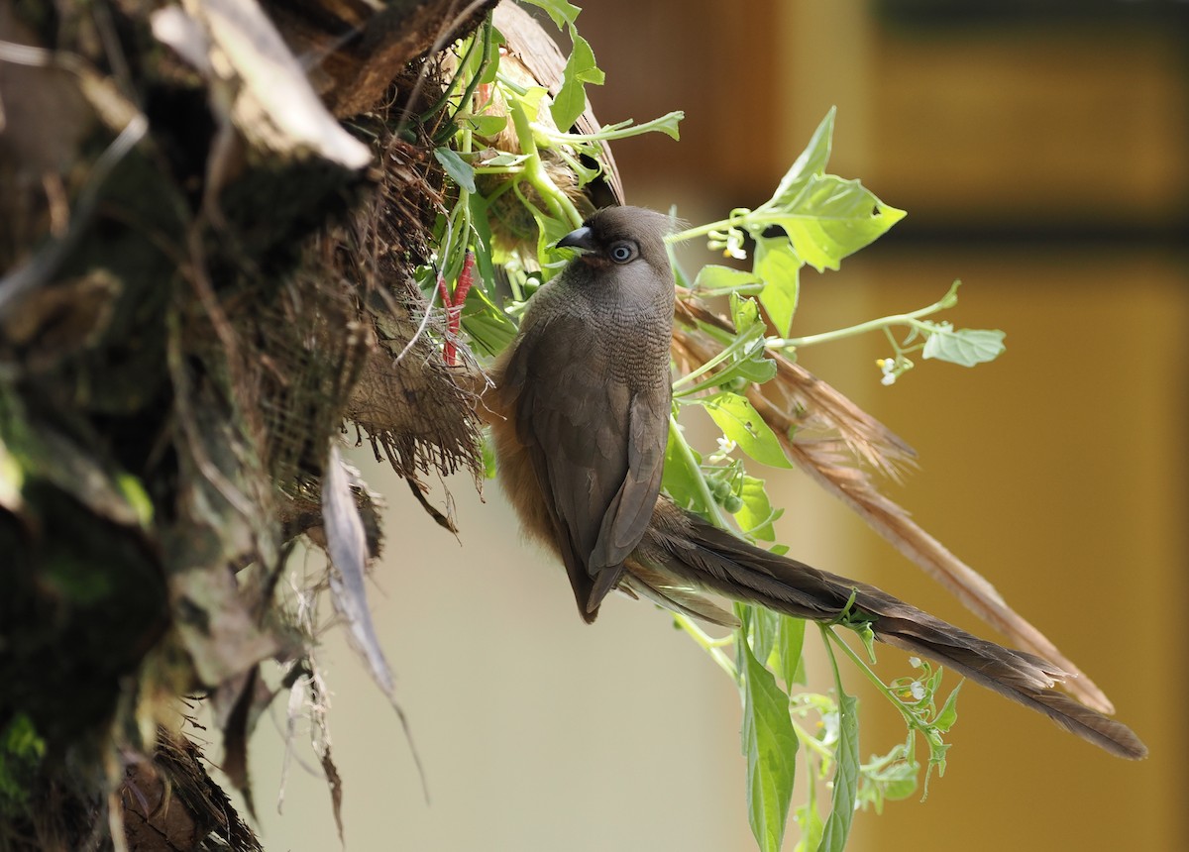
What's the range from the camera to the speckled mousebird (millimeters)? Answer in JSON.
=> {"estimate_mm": 643}
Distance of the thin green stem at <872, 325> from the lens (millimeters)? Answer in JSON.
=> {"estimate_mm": 622}
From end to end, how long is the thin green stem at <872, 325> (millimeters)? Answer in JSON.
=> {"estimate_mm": 64}
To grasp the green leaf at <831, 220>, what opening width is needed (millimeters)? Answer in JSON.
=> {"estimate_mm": 31}
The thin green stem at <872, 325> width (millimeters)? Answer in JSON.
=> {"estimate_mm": 3}
